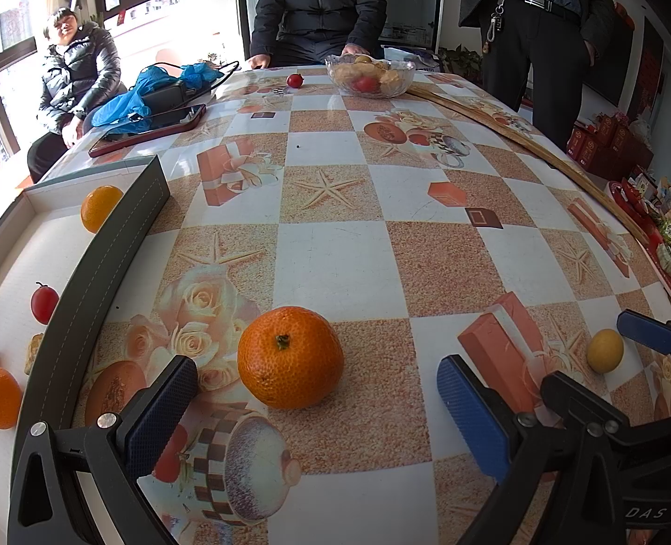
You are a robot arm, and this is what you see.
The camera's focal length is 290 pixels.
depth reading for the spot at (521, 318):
13.1 centimetres
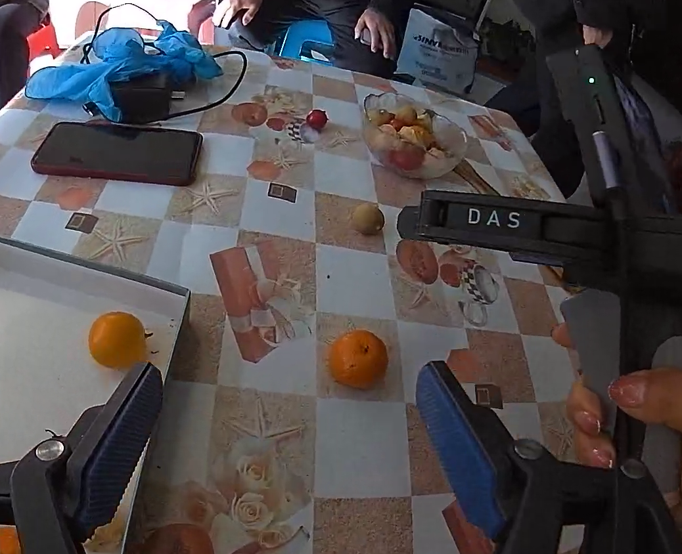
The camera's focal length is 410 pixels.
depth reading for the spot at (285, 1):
99.0 centimetres
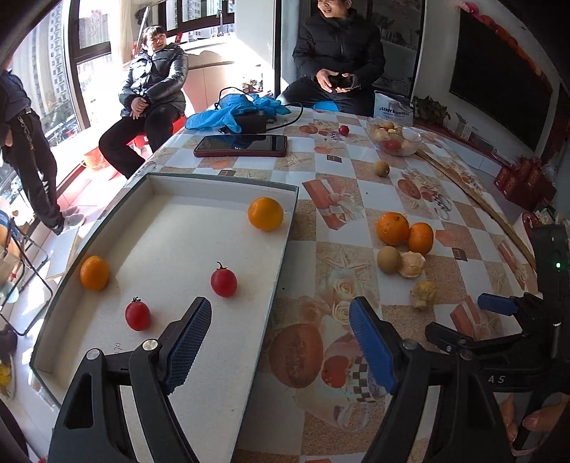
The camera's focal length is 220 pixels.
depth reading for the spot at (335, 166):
32.2 centimetres
